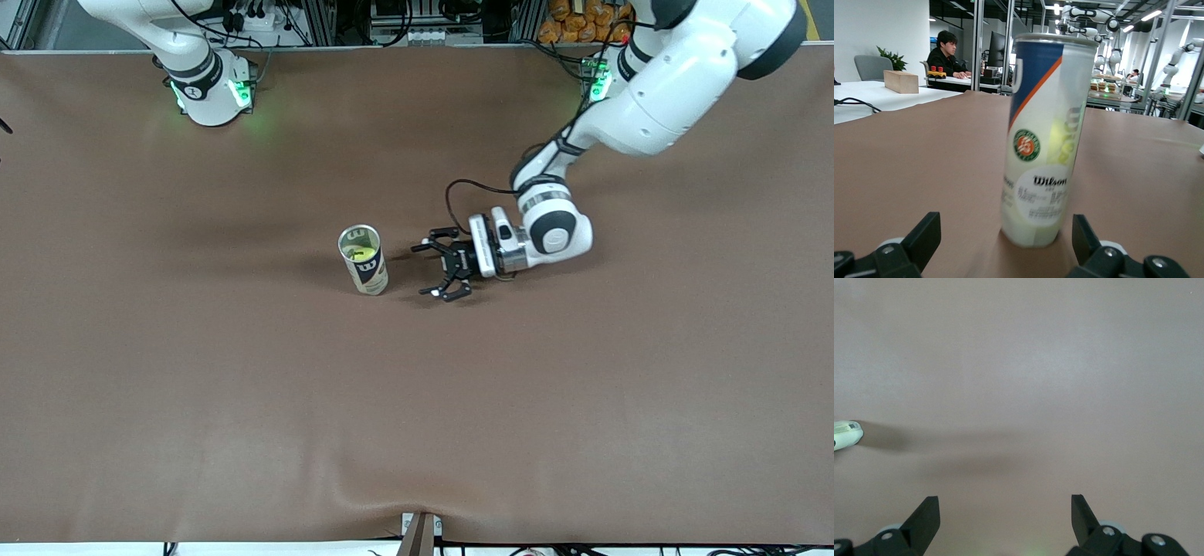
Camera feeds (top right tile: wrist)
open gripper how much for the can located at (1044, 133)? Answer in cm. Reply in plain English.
The width across the can located at (1044, 133) works out to 6.7 centimeters.
